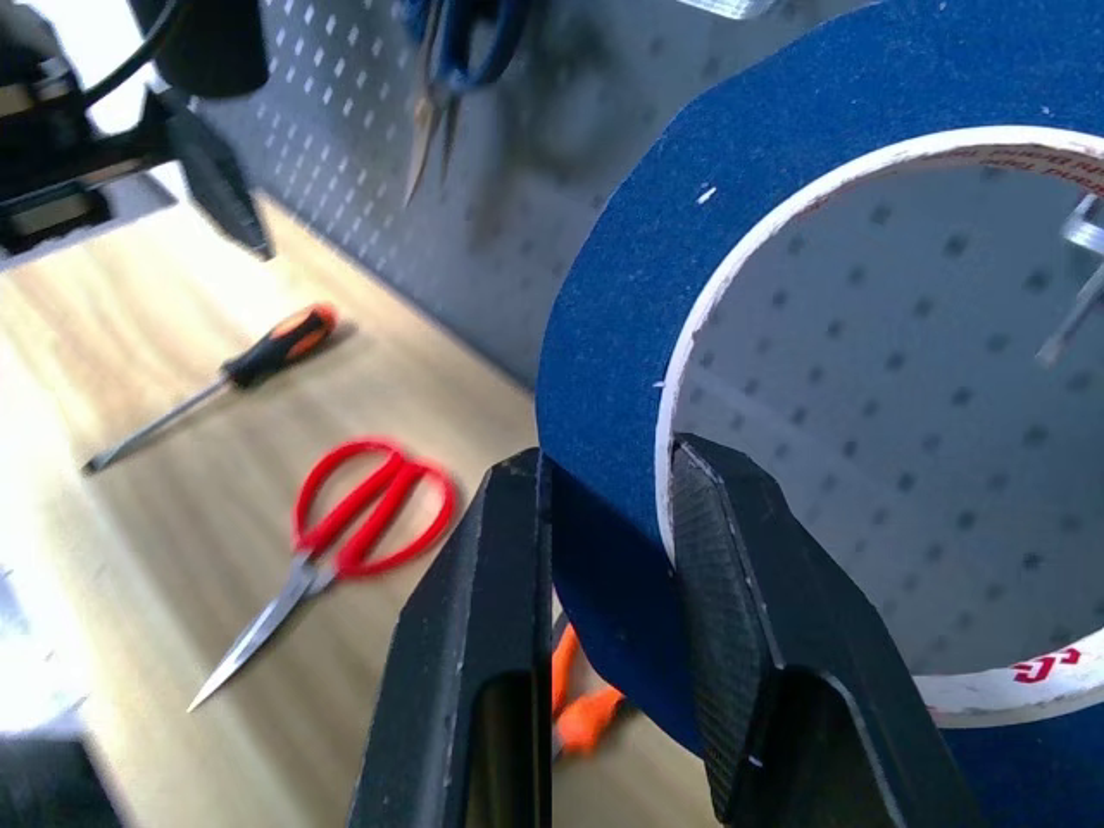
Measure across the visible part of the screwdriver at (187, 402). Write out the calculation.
Physical span ≈ 17.9 cm
Edges: (85, 464), (335, 314)
Span in pixels = √((335 − 85)² + (464 − 314)²) = 292 px
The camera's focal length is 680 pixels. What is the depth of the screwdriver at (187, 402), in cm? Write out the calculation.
Distance = focal length × physical span ÷ span in pixels = 680 × 17.9 ÷ 292 = 41.7 cm
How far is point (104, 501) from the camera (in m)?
0.388
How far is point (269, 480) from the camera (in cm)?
39.9
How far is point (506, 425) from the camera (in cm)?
42.5
